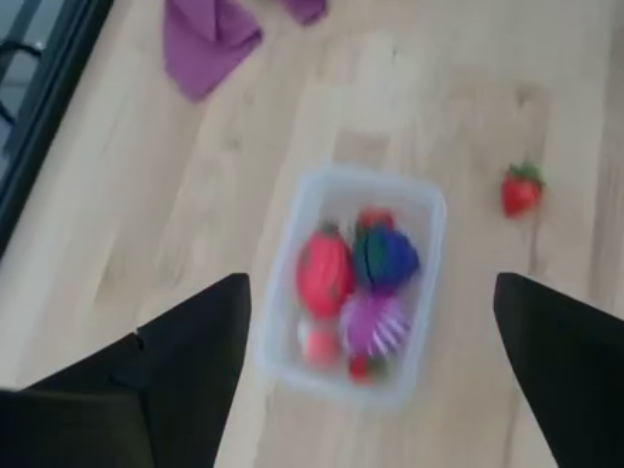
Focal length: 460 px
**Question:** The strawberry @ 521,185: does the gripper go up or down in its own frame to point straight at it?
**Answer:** Down

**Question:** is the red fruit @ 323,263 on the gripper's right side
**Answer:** No

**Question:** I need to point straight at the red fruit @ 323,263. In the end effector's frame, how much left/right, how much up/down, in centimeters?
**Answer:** 2.0 cm left / 9.8 cm down

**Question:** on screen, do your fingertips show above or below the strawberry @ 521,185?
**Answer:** Below

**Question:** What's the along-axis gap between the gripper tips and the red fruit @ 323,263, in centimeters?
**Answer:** Around 22.3 cm

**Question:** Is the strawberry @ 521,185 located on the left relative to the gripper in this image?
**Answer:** No

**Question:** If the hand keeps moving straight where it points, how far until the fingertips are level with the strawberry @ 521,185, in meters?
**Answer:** Around 0.261 m

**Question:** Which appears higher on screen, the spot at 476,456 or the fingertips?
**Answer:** The fingertips

